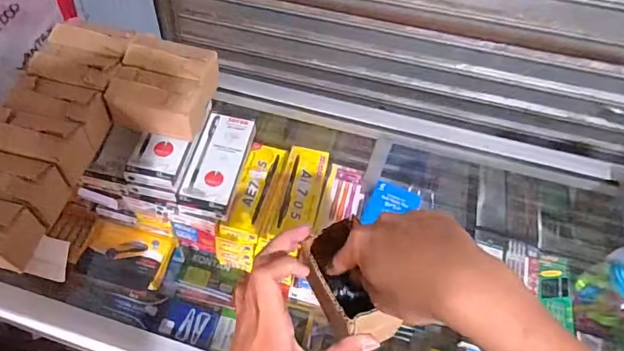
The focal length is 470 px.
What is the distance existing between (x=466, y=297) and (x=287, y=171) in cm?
41.0

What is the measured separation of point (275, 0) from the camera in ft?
3.083

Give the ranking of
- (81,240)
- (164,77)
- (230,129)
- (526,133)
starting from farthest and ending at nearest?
(526,133), (81,240), (230,129), (164,77)

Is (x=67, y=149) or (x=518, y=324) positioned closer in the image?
(x=518, y=324)

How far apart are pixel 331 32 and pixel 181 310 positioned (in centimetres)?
61.4

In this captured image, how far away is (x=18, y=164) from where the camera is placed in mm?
451

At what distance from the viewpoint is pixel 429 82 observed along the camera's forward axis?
0.978 meters

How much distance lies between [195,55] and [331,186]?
0.264m

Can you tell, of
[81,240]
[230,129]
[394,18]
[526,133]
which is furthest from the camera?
[526,133]

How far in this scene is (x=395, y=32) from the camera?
91.5 cm

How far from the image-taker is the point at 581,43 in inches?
34.34

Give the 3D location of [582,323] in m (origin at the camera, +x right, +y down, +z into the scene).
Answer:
(0.379, 0.211, 0.713)

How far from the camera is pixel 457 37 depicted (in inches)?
34.99

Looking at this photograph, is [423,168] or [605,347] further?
[423,168]

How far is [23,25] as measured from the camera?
1.722ft

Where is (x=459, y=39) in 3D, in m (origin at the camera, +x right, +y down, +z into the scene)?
(0.259, -0.242, 0.891)

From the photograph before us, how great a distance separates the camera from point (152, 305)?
82.0 cm

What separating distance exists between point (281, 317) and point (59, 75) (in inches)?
14.82

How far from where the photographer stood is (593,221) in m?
0.788

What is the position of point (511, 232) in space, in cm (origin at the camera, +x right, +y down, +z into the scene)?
(30.1, 8.8, 75.9)

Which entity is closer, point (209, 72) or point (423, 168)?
point (209, 72)

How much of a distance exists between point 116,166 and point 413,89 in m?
0.657

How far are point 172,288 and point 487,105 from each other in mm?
726
